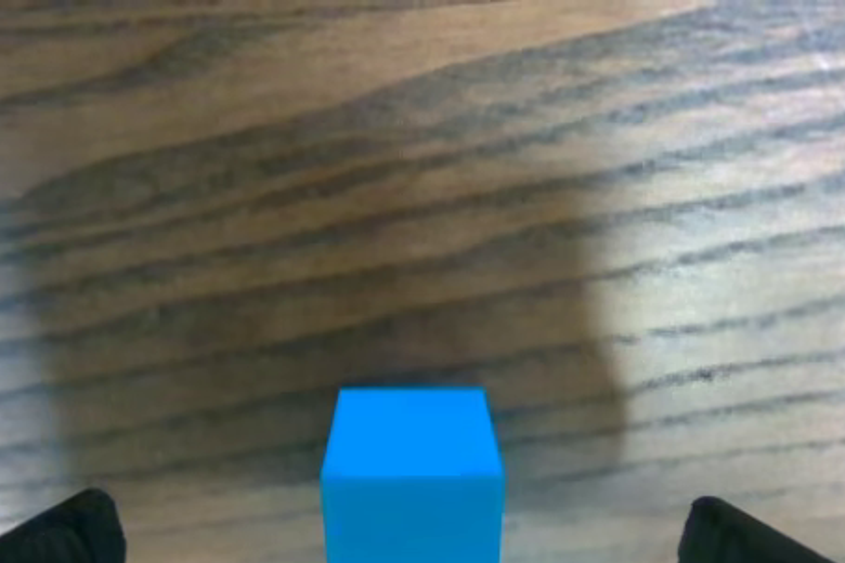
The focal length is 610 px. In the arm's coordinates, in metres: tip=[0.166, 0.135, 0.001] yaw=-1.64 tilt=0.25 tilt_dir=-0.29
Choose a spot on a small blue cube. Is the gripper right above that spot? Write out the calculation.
Small blue cube: pixel (413, 493)
Going straight down, the gripper lands at: (404, 520)
Error right in the picture ~ 0.002 m
Error up in the picture ~ 0.012 m
Picture right, in the arm's axes = (cos(yaw), sin(yaw)) = (cos(-1.64), sin(-1.64)) = (-0.069, -0.998)
Picture up, in the arm's axes = (-sin(yaw), cos(yaw)) = (0.998, -0.069)
Move = error right * picture right + error up * picture up = 0.002 * (-0.069, -0.998) + 0.012 * (0.998, -0.069) = (0.012, -0.003) m
Target = tip + move = (0.166, 0.135) + (0.012, -0.003) = (0.178, 0.132) m
Distance to move = sqrt(0.012**2 + (-0.003)**2) = 0.012 m
Lined up (within 0.02 m)? 0.012 < 0.02, so yes
